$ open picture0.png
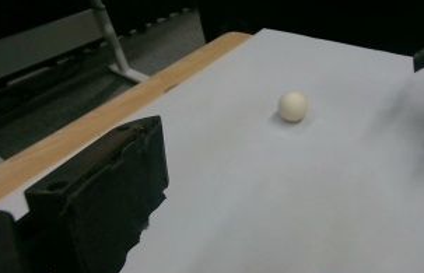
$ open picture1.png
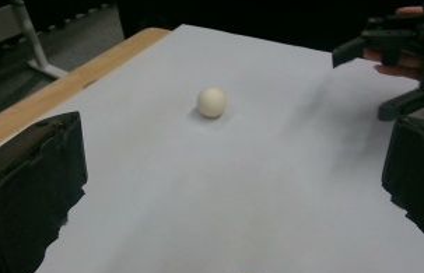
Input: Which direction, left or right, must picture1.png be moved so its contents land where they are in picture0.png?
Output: right
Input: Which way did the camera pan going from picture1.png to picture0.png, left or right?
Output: left
